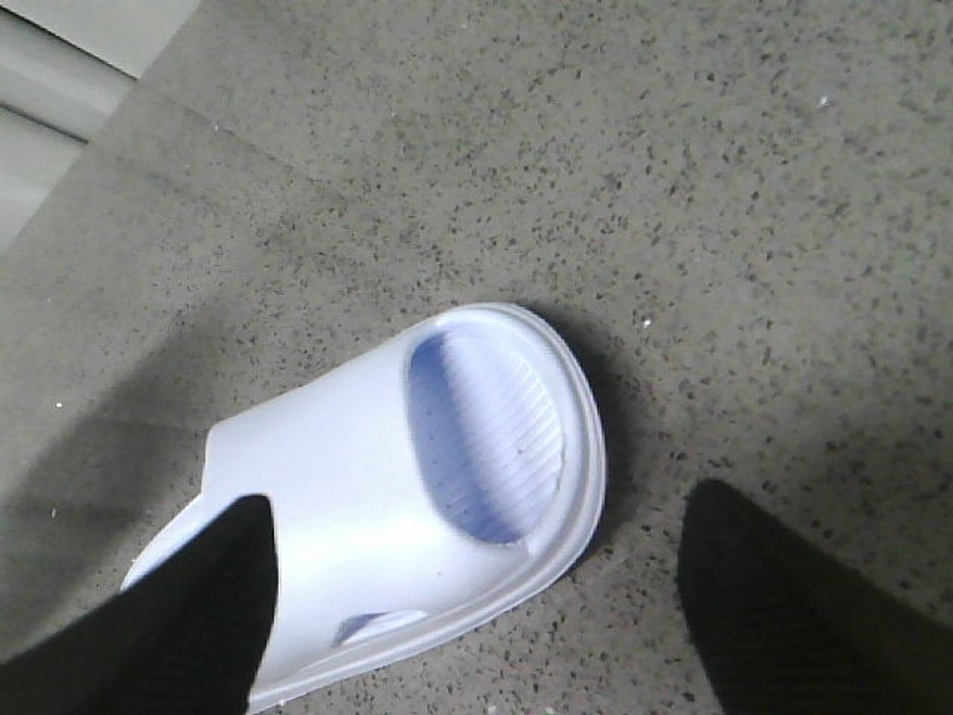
Please estimate the fingertips' distance from the slipper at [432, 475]. (in inches)
Answer:
3.5
